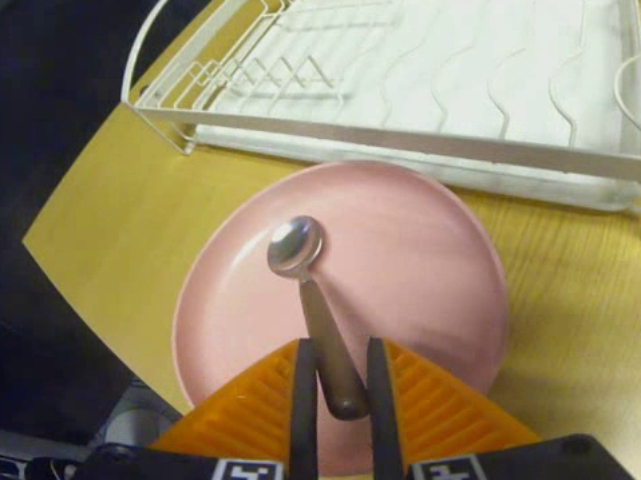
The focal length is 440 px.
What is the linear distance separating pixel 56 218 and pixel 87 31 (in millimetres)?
545

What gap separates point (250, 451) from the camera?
0.087 meters

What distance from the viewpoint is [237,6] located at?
38.4cm

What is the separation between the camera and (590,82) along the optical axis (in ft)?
0.720

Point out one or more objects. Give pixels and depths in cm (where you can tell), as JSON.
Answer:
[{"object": "metal spoon", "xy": [313, 301]}, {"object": "white dish rack", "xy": [440, 59], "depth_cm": 28.8}, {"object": "pink plate", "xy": [399, 273], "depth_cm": 23.2}]

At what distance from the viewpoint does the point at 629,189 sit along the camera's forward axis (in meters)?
0.172

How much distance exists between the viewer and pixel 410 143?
0.667 ft

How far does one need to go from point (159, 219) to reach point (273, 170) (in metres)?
0.123

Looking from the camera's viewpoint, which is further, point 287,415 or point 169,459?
point 287,415

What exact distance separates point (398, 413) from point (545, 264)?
0.443 ft

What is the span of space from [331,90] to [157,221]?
202 millimetres

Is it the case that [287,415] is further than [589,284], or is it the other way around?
[589,284]

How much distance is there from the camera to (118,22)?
2.516 feet

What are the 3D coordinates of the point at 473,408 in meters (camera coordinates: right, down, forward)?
(0.038, 0.051, 0.101)

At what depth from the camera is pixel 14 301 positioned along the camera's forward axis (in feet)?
2.721

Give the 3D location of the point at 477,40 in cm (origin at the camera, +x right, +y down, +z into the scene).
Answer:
(11.7, -16.7, 27.8)

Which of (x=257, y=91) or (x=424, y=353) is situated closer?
(x=424, y=353)

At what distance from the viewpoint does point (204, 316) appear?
0.275 metres
